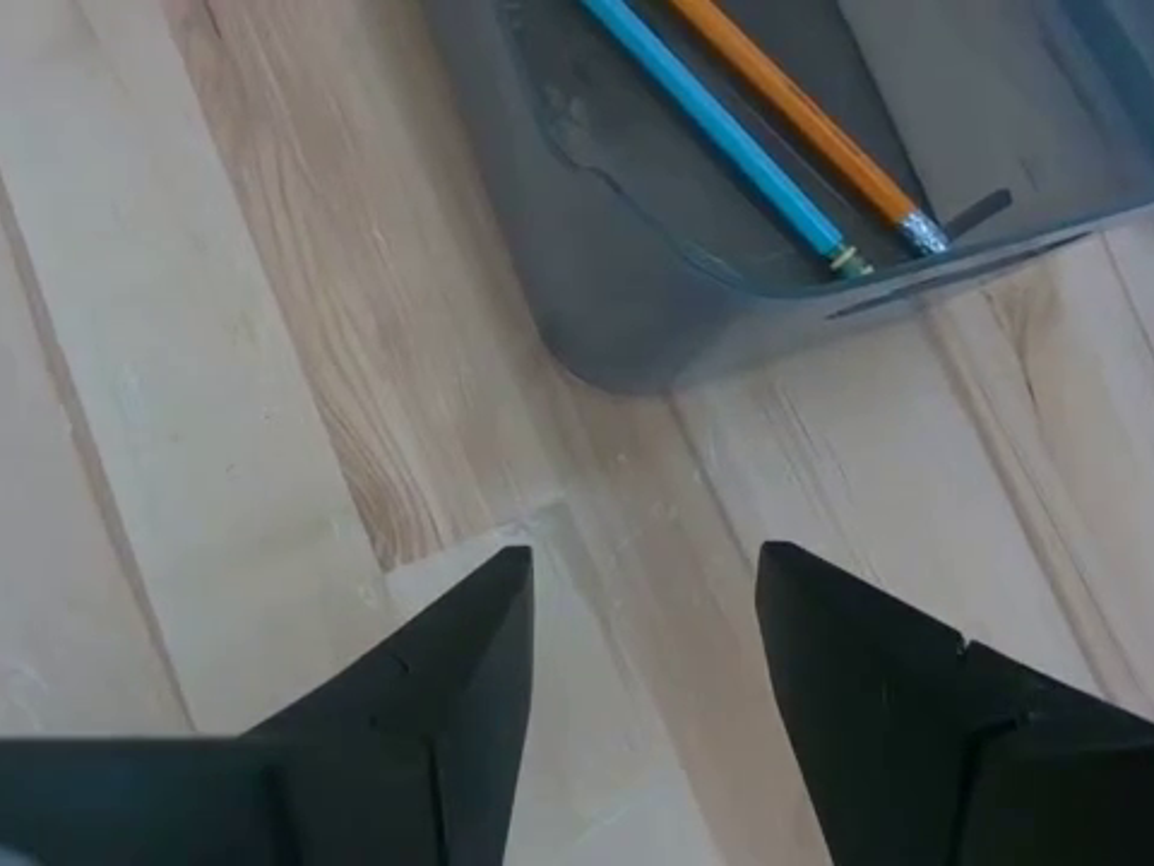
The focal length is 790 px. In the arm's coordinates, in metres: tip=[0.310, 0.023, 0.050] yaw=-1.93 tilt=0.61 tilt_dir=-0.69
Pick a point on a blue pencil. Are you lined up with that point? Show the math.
Blue pencil: at (720, 123)
Where the gripper would land, going straight down: (551, 586)
Gap right in the image ≈ 0.045 m
Gap up in the image ≈ 0.122 m
Image right, in the arm's axes = (cos(yaw), sin(yaw)) = (cos(-1.93), sin(-1.93)) = (-0.352, -0.936)
Image up, in the arm's axes = (-sin(yaw), cos(yaw)) = (0.936, -0.352)
Move = gap right × image right + gap up × image up = 0.045 × (-0.352, -0.936) + 0.122 × (0.936, -0.352) = (0.098, -0.085) m
Goal = tip + move = (0.310, 0.023) + (0.098, -0.085) = (0.408, -0.062) m
Distance to move = √(0.098² + (-0.085)²) = 0.130 m
Lined up (within 0.02 m)? 0.130 ≥ 0.02, so no
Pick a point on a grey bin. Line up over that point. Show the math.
Grey bin: at (1049, 111)
Where the gripper would land, going straight down: (551, 586)
Gap right in the image ≈ 0.114 m
Gap up in the image ≈ 0.112 m
Image right, in the arm's axes = (cos(yaw), sin(yaw)) = (cos(-1.93), sin(-1.93)) = (-0.352, -0.936)
Image up, in the arm's axes = (-sin(yaw), cos(yaw)) = (0.936, -0.352)
Move = gap right × image right + gap up × image up = 0.114 × (-0.352, -0.936) + 0.112 × (0.936, -0.352) = (0.065, -0.146) m
Goal = tip + move = (0.310, 0.023) + (0.065, -0.146) = (0.375, -0.123) m
Distance to move = √(0.065² + (-0.146)²) = 0.160 m
Lined up before moving (within 0.02 m)? 0.160 ≥ 0.02, so no
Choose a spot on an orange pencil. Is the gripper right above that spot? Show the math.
Orange pencil: at (799, 104)
Where the gripper would land, going straight down: (551, 586)
Gap right in the image ≈ 0.068 m
Gap up in the image ≈ 0.131 m
Image right, in the arm's axes = (cos(yaw), sin(yaw)) = (cos(-1.93), sin(-1.93)) = (-0.352, -0.936)
Image up, in the arm's axes = (-sin(yaw), cos(yaw)) = (0.936, -0.352)
Move = gap right × image right + gap up × image up = 0.068 × (-0.352, -0.936) + 0.131 × (0.936, -0.352) = (0.099, -0.110) m
Goal = tip + move = (0.310, 0.023) + (0.099, -0.110) = (0.409, -0.087) m
Distance to move = √(0.099² + (-0.110)²) = 0.148 m
Lined up (within 0.02 m)? 0.148 ≥ 0.02, so no
